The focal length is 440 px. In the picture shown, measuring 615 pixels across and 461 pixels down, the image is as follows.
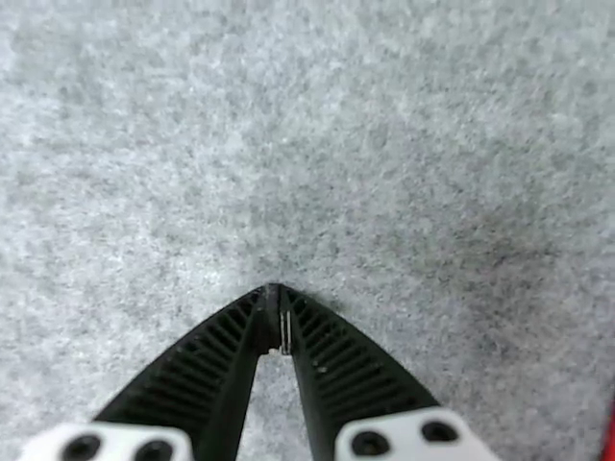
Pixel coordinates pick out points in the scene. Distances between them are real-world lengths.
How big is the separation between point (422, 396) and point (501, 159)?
0.192 feet

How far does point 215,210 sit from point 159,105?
28 millimetres

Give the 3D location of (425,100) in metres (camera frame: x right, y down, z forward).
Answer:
(0.030, -0.029, 0.101)

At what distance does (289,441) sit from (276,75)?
10.4cm

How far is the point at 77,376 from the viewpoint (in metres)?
0.12

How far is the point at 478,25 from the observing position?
9.6 centimetres

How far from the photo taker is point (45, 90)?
10.0cm

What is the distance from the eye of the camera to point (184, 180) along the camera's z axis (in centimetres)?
10.7

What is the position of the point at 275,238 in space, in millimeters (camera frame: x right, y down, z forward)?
(-5, 3, 112)

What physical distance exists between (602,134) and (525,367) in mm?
66

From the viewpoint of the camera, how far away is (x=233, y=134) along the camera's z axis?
103 millimetres

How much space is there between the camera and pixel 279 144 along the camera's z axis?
4.10 inches

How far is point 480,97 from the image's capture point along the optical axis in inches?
3.98

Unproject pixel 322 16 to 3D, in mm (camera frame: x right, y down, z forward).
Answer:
(6, -45, 96)

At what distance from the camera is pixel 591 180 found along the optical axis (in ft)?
0.35

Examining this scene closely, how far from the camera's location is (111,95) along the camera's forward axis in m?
0.10

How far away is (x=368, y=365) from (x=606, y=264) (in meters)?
0.07

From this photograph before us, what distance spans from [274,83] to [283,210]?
3.0cm
